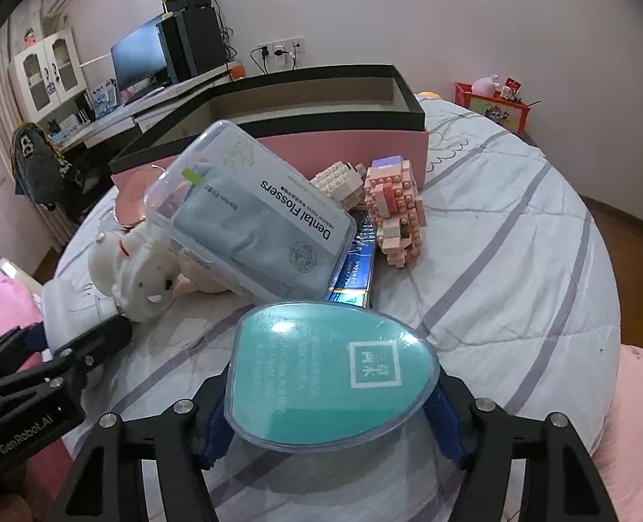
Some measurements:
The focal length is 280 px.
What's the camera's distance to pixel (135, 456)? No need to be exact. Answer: ~55 mm.
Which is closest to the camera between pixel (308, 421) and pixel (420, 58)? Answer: Pixel (308, 421).
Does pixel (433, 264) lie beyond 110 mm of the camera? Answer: Yes.
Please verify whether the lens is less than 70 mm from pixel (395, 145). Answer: No.
